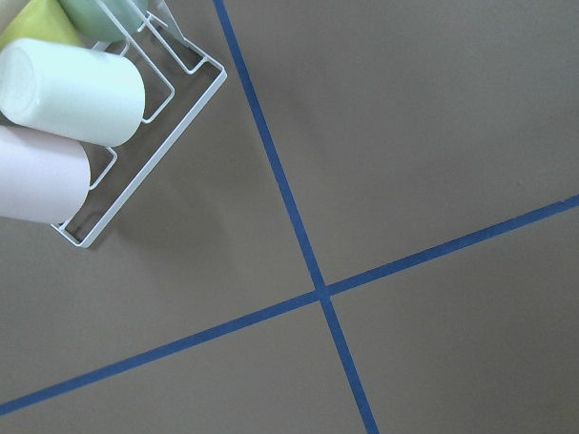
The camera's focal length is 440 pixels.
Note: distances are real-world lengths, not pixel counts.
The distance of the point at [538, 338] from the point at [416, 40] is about 0.30 m.
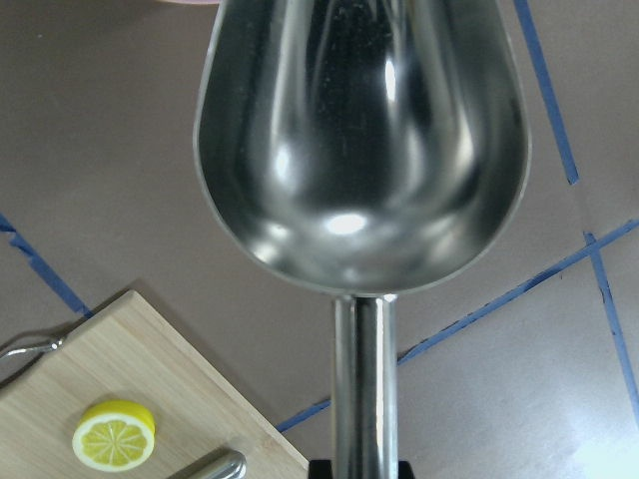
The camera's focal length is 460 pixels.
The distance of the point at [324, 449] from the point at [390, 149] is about 0.39 m.
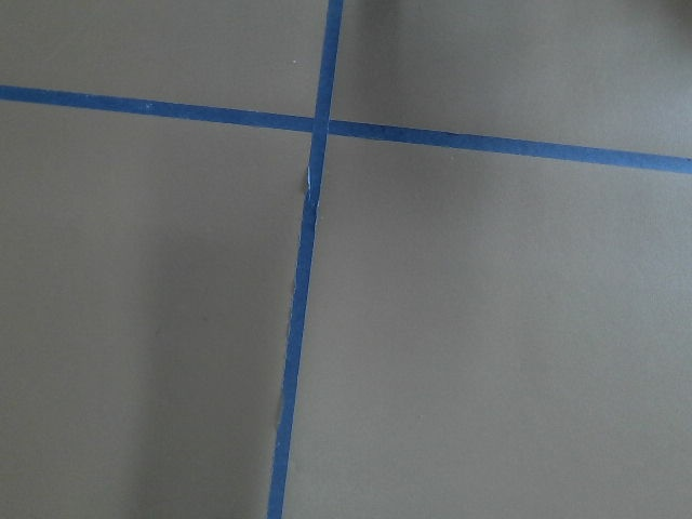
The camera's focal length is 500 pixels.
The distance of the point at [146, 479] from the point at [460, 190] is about 0.29 m.
